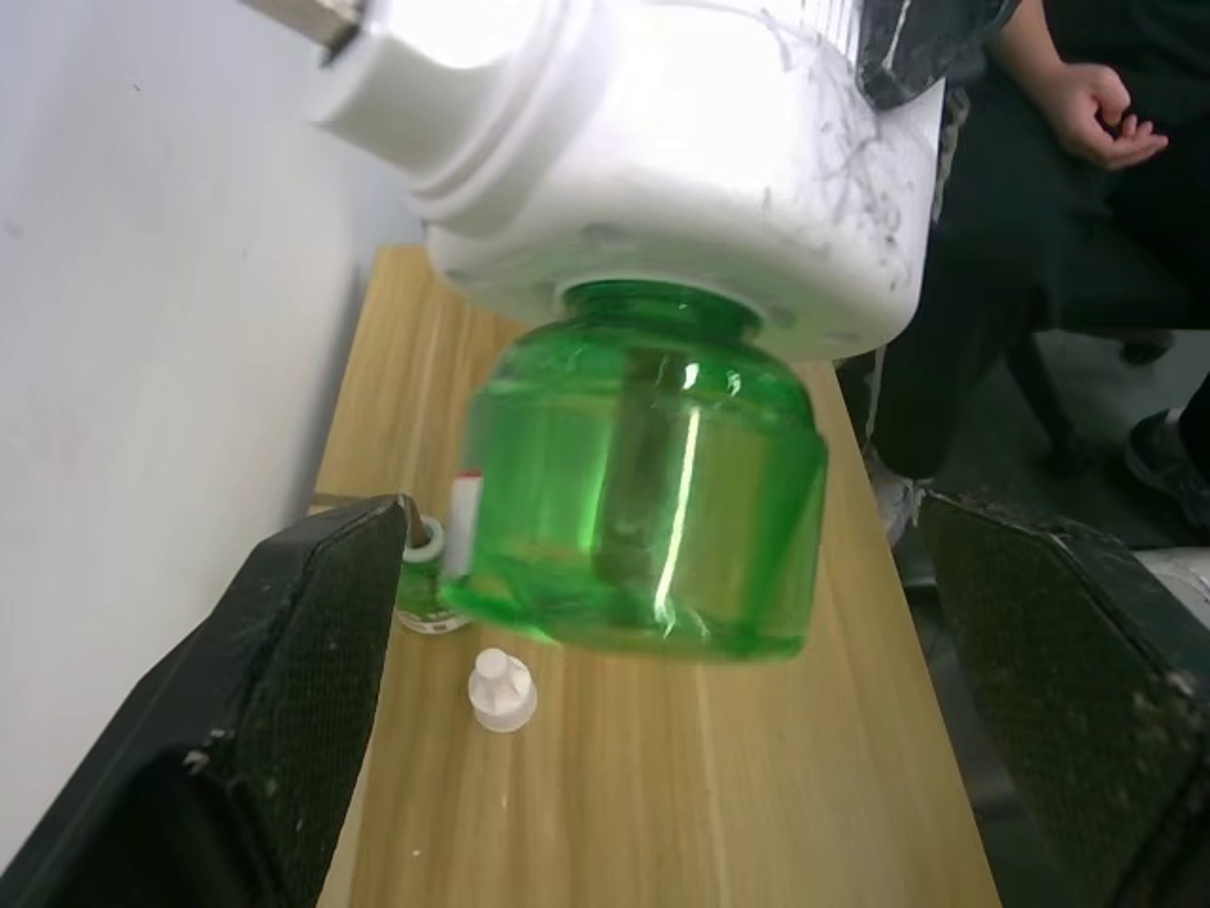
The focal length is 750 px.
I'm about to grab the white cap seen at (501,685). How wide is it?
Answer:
2.6 centimeters.
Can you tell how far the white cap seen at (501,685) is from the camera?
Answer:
29.2 centimeters.
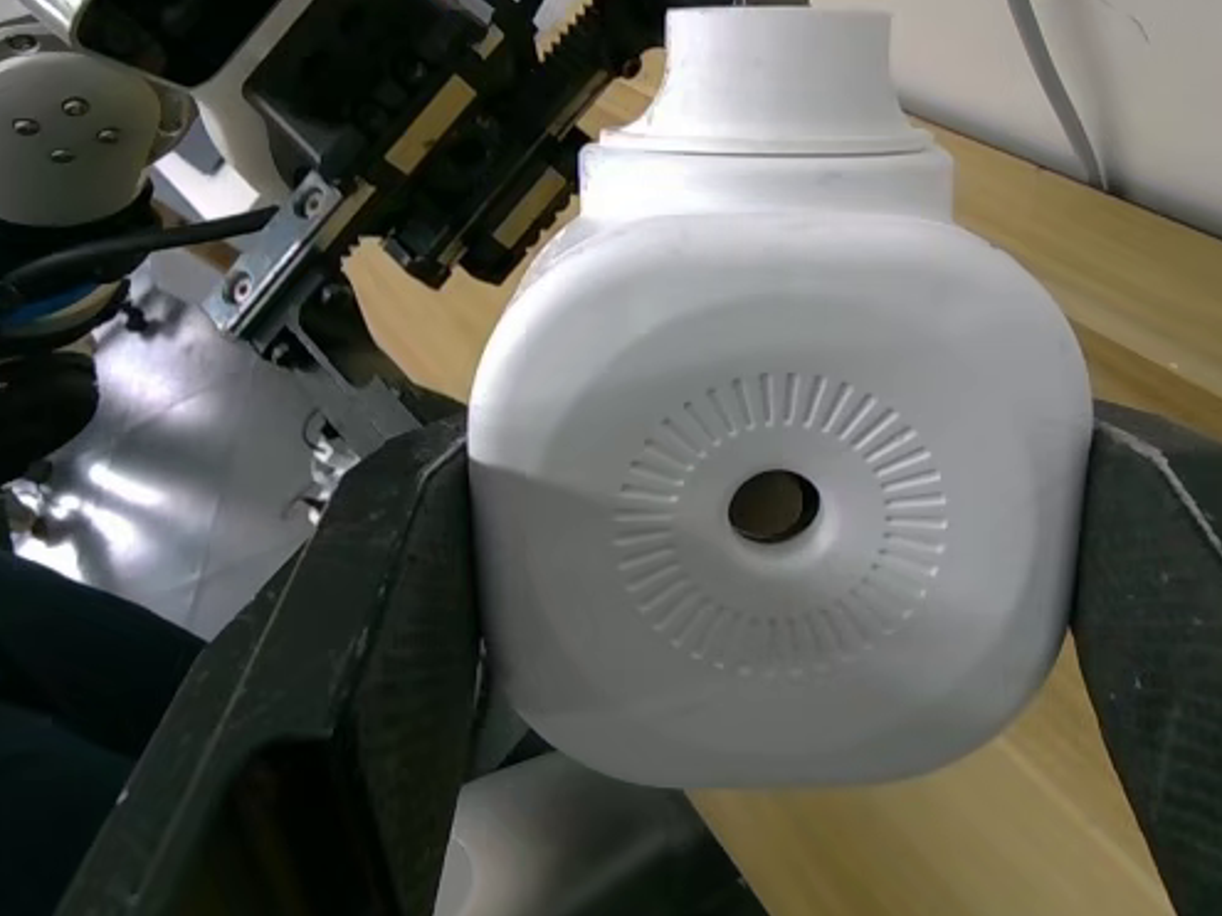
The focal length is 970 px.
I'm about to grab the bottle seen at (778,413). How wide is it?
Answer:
5.6 centimeters.
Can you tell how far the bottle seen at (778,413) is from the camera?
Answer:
8.5 centimeters.
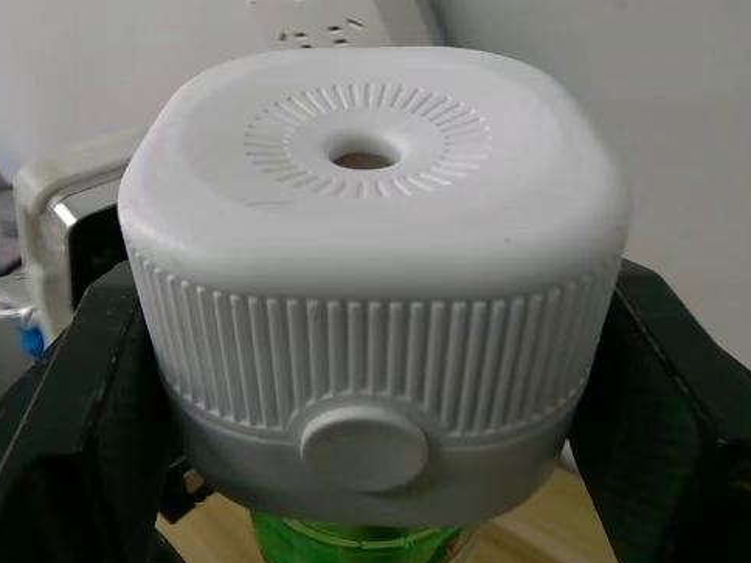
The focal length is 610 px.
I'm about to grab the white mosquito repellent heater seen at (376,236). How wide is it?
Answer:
5.0 centimeters.
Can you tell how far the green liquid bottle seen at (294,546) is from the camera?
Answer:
8.3 centimeters.
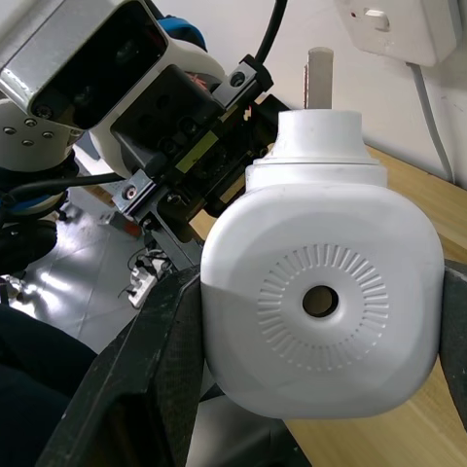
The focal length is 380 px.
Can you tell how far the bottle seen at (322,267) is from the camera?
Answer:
8.6 centimeters.
